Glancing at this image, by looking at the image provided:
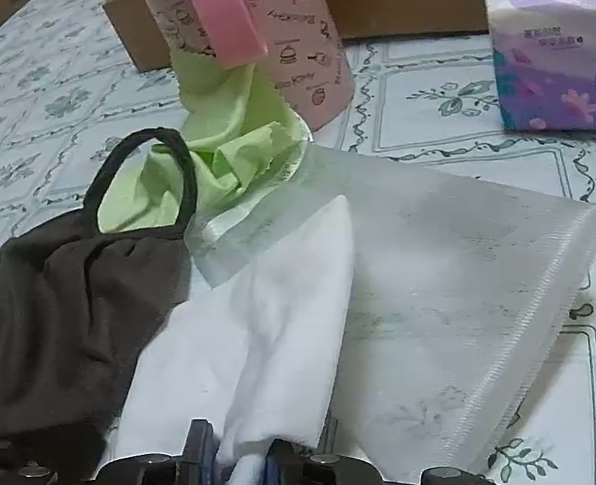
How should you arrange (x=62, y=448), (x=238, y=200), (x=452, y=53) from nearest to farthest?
(x=62, y=448), (x=238, y=200), (x=452, y=53)

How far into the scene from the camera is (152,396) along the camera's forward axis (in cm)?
16.7

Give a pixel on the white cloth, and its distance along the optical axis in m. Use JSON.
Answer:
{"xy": [266, 352], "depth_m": 0.144}

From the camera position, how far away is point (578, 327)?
156 millimetres

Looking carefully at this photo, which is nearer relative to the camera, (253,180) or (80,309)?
(80,309)

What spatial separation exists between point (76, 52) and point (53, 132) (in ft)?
0.548

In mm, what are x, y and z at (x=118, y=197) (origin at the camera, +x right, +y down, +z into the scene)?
(-83, -22, 247)

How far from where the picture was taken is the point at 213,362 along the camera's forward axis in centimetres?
16.4

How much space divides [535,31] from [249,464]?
182mm

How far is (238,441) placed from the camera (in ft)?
0.397

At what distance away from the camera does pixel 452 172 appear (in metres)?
0.222

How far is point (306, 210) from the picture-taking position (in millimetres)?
215

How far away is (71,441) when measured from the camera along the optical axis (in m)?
0.164

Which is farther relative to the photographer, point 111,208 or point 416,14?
point 416,14

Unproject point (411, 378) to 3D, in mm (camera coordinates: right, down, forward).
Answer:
(34, 39, 155)

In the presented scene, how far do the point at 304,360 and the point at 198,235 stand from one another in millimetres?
107

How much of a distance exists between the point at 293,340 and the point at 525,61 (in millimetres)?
147

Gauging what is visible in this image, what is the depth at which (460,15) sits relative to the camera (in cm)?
29.1
